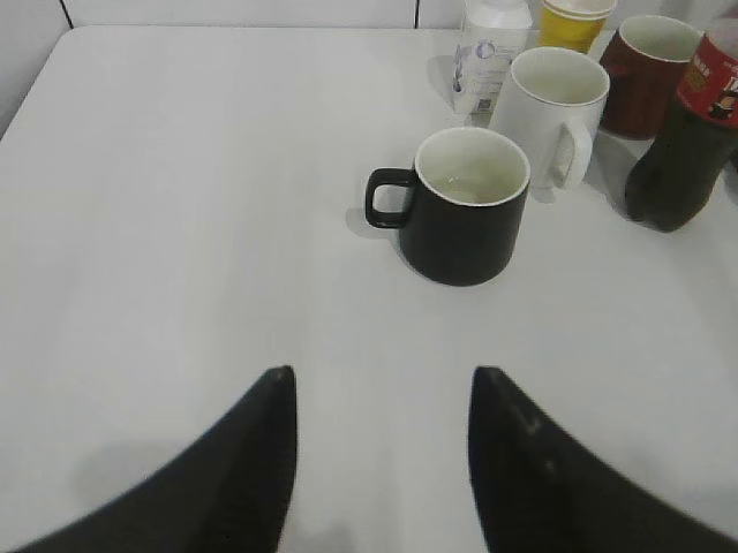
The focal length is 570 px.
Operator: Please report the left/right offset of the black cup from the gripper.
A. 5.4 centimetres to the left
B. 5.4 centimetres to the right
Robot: B
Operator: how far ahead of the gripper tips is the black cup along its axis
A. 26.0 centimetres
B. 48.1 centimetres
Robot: A
